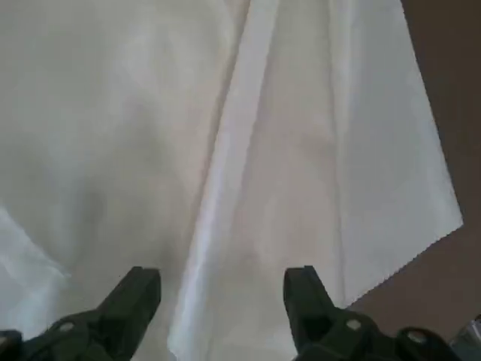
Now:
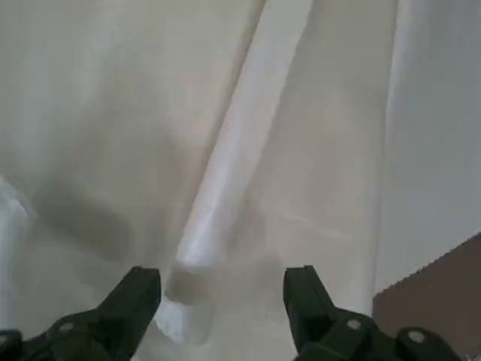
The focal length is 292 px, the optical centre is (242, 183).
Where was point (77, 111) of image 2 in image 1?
[90, 198]
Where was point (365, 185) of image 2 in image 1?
[326, 219]
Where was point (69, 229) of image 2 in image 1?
[93, 285]
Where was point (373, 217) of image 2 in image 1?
[337, 243]
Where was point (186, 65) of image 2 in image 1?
[169, 151]
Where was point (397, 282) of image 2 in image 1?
[367, 292]
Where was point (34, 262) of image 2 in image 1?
[69, 313]
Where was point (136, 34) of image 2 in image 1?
[129, 135]
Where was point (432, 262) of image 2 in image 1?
[396, 271]
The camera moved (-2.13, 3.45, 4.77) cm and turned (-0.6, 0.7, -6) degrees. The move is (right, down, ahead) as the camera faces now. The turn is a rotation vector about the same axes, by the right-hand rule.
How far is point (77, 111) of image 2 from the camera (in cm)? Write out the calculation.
In image 1: (90, 198)
Lens distortion: small
With the camera's turn undone = (90, 198) rotated by (0.6, -0.7, 6) degrees = (85, 179)
Shift in y = 179 - 111 = 68 px
Pixels from centre = 179 - 183 = -4 px
Depth = (focal length · move down - pixels from centre · move ahead) / shift = (292 · 3.45 - (-4) · 4.77) / 68 = (1007.4 - (-19.08)) / 68 = 1026.48 / 68 = 15.1 cm
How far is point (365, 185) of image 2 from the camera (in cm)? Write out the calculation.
In image 1: (326, 219)
Lens distortion: small
With the camera's turn undone = (326, 219) rotated by (0.6, -0.7, 6) degrees = (318, 224)
Shift in x = 318 - 365 = -47 px
Pixels from centre = 318 - 242 = 76 px
Depth = (focal length · move right - pixels from centre · move ahead) / shift = (292 · (-2.13) - 76 · 4.77) / (-47) = (-621.96 - 362.52) / (-47) = -984.48 / (-47) = 20.9 cm
